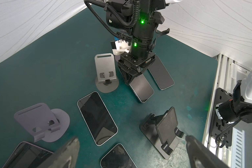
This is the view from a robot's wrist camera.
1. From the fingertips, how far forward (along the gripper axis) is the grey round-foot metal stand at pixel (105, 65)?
approximately 25.9 cm
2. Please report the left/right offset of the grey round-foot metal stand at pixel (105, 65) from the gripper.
left by 8.2 cm
